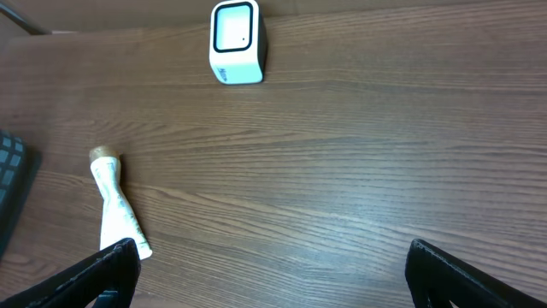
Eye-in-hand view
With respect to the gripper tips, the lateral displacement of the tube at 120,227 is two hundred forty millimetres to the left.
